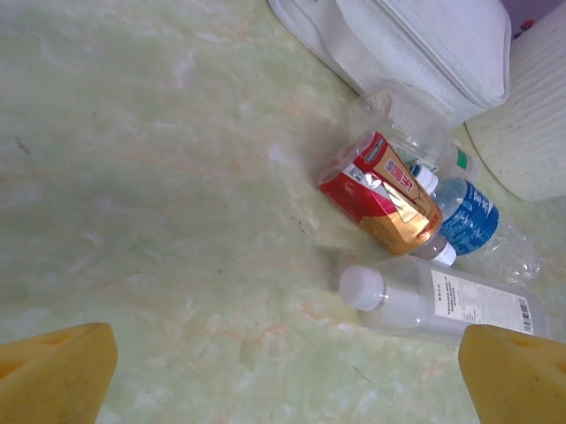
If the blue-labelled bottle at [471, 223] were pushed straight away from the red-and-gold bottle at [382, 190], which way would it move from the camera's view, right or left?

Right

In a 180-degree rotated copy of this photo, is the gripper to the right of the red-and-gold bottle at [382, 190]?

Yes

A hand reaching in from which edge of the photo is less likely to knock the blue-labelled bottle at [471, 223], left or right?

Left

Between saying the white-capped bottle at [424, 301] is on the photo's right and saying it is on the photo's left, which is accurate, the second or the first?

The first

